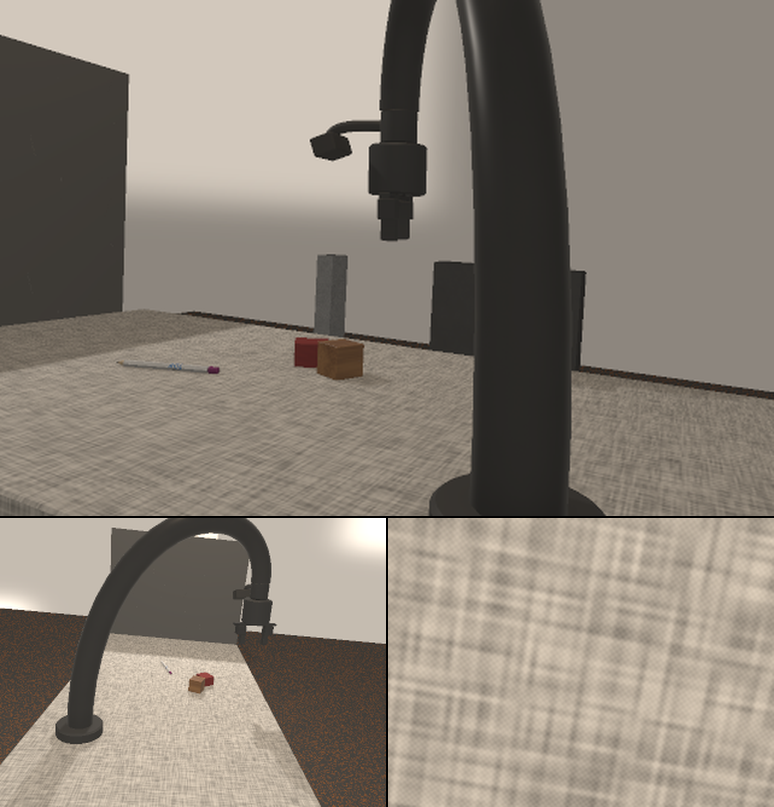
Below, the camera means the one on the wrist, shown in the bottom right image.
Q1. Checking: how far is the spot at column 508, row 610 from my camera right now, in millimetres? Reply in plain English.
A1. The spot at column 508, row 610 appears at a camera distance of 251 mm.

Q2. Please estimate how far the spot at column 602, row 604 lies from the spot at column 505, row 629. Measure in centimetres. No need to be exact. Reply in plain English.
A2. A string stretched from the spot at column 602, row 604 to the spot at column 505, row 629 would measure 2 cm.

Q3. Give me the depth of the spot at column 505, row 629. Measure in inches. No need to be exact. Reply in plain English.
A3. From the lens, the spot at column 505, row 629 is about 10 in away.

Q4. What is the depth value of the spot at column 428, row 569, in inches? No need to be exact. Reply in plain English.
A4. The depth of the spot at column 428, row 569 is 10 in.

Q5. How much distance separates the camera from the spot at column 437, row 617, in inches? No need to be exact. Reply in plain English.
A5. Measured from the camera, the spot at column 437, row 617 is 10 in away.

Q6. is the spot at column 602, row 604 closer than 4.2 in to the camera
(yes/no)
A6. no

